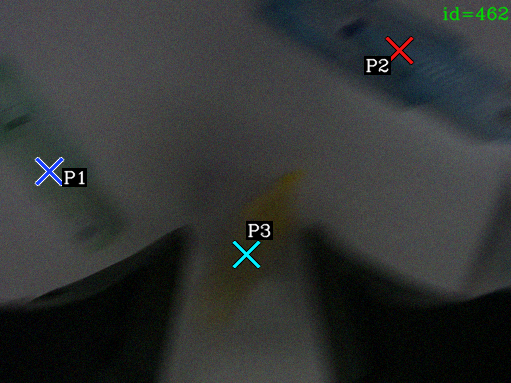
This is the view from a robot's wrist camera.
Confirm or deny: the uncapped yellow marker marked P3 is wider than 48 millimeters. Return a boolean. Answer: false
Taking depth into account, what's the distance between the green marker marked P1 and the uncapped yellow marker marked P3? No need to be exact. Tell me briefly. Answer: My estimate is 106 millimeters.
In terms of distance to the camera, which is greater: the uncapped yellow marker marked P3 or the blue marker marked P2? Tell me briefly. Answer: Looks like the uncapped yellow marker.
